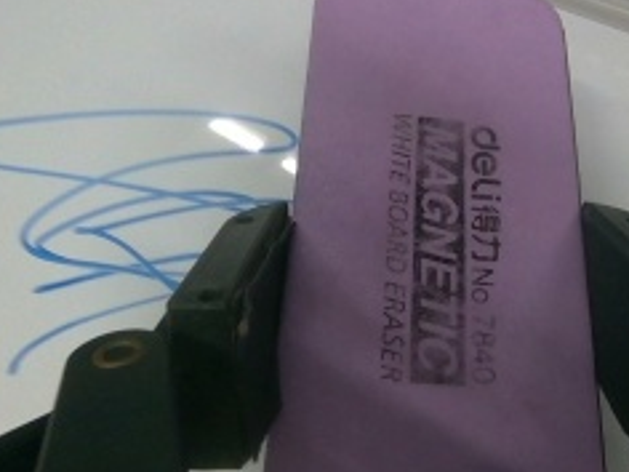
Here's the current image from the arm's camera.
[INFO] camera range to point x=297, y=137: 6 in.
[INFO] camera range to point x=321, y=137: 4 in.
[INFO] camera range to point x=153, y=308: 6 in.
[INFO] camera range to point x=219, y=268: 3 in.
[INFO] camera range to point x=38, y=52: 7 in.
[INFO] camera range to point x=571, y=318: 3 in.
